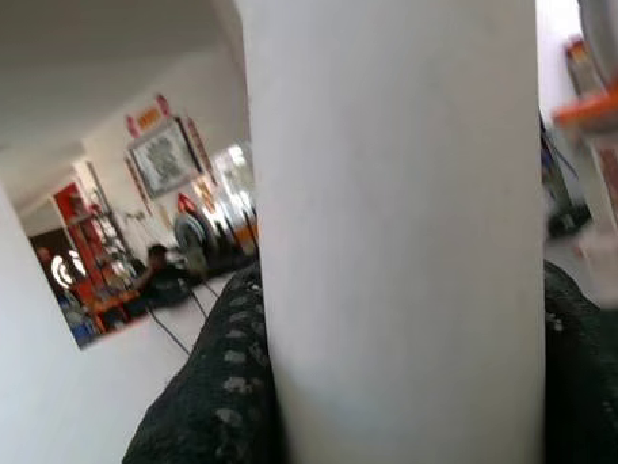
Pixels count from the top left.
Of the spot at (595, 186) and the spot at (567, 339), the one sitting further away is the spot at (595, 186).
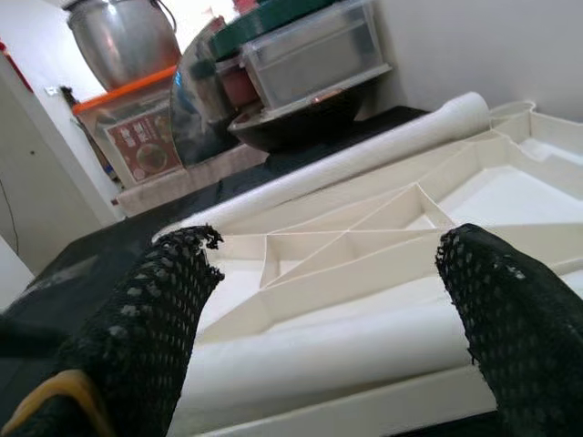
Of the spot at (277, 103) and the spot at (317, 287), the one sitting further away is the spot at (277, 103).
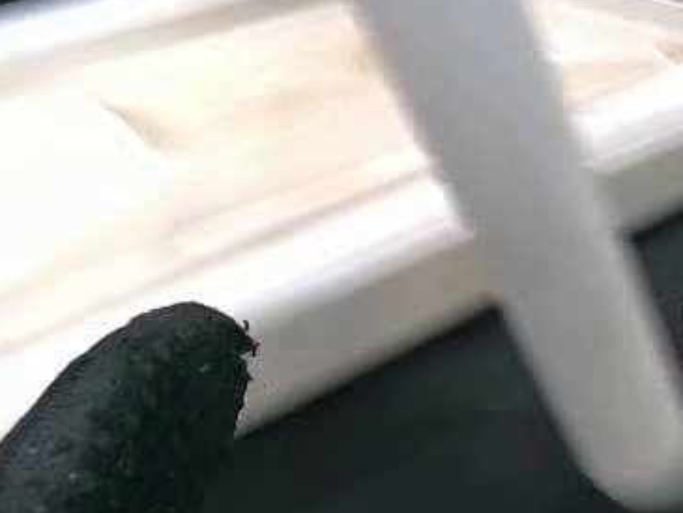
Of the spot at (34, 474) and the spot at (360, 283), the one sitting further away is the spot at (360, 283).
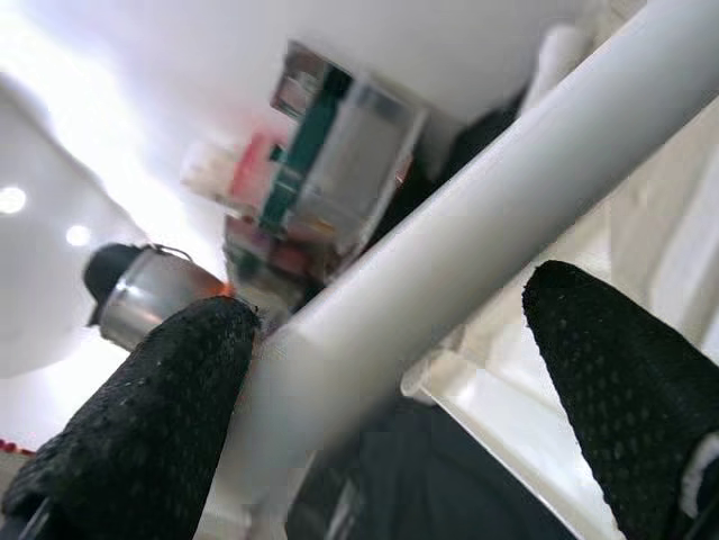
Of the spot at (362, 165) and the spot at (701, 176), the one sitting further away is the spot at (362, 165).
